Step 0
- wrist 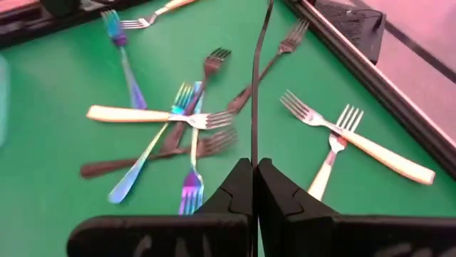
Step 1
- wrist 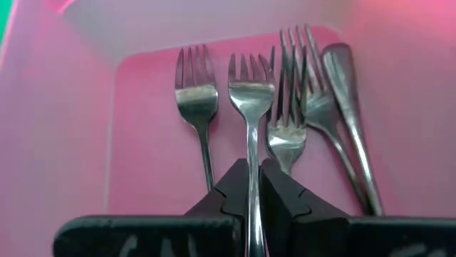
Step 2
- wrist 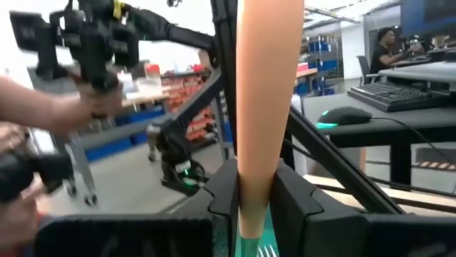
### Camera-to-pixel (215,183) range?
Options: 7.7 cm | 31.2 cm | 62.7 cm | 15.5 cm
7.7 cm

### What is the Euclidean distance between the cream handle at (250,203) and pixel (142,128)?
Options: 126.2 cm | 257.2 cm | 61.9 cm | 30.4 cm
257.2 cm

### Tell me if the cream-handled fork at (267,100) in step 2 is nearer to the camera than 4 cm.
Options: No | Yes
No

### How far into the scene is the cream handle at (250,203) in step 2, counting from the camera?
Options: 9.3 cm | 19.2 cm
9.3 cm

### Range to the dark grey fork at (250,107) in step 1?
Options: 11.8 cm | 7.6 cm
11.8 cm

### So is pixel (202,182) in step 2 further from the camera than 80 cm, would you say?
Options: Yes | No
No

